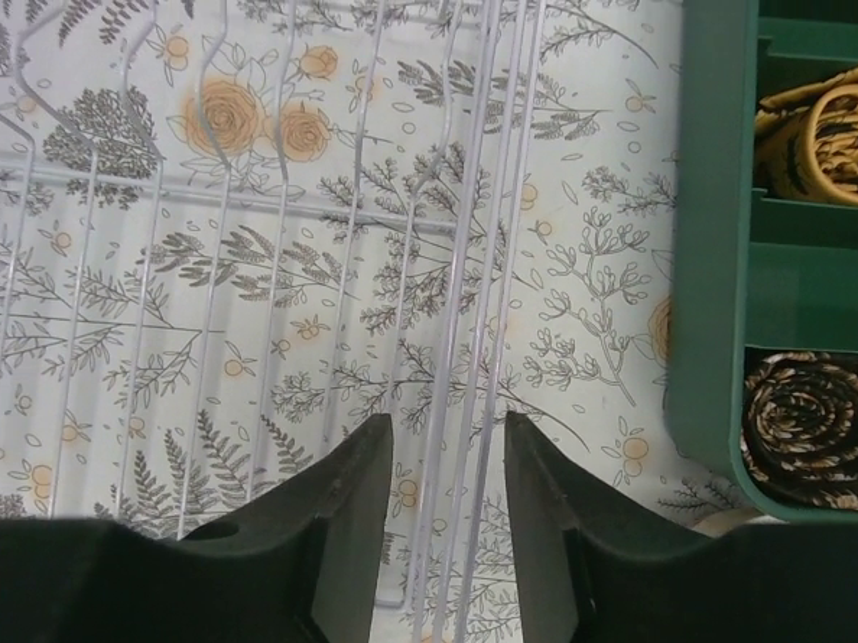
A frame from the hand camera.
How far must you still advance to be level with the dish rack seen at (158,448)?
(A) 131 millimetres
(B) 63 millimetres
B
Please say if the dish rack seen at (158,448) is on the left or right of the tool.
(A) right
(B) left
B
